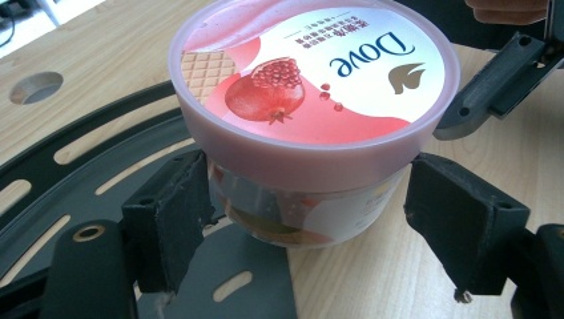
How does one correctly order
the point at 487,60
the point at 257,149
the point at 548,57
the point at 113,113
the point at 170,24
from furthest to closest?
the point at 170,24 > the point at 487,60 > the point at 113,113 > the point at 548,57 > the point at 257,149

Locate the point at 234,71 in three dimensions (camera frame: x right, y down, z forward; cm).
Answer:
(-1.4, -2.6, 8.4)

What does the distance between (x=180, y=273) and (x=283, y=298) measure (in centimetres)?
10.5

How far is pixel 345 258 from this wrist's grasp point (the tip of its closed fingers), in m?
0.089

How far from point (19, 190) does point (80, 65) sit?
162 mm

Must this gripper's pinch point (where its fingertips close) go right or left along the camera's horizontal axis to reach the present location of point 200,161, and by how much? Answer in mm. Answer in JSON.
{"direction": "left", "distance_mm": 35}

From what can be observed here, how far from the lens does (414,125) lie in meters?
0.072

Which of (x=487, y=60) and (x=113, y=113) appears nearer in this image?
(x=113, y=113)

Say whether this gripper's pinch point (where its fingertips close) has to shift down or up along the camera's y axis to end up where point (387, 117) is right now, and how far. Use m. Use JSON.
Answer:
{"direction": "up", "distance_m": 0.018}

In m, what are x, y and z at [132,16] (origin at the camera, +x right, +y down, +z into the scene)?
(-0.190, -0.182, 0.364)

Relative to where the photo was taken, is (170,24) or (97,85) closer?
(97,85)

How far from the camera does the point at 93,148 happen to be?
221mm

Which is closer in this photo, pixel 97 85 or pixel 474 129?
pixel 474 129

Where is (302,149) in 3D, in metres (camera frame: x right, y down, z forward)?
(0.005, -0.002, 0.067)

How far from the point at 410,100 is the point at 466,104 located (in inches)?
1.40

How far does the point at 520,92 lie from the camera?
0.098 meters

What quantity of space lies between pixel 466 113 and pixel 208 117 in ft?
0.289

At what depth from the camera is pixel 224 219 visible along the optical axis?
7.65 inches

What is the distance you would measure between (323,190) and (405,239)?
0.429ft

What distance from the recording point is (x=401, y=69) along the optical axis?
8.4cm

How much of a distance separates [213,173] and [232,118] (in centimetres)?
2.9

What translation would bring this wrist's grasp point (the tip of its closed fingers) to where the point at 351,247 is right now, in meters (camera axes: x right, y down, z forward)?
(0.034, 0.048, 0.068)

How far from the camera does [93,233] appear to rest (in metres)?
0.066

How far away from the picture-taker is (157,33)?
33.8 centimetres

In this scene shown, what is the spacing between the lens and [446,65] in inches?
3.30

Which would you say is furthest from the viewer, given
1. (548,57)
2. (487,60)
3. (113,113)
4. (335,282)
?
(487,60)

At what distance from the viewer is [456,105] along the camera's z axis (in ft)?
0.329
